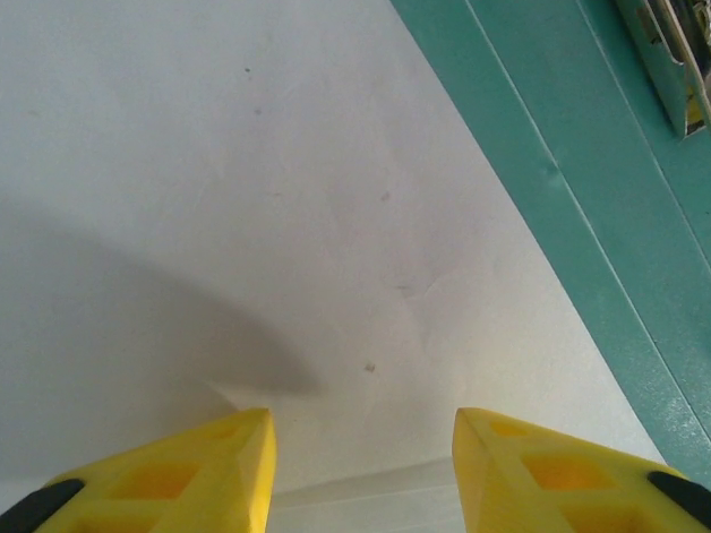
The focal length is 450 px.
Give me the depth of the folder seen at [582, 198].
102 millimeters

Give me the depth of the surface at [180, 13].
79 millimeters

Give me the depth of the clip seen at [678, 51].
96 millimeters

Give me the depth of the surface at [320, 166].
89 millimeters

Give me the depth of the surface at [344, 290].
93 millimeters

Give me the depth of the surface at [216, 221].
86 millimeters

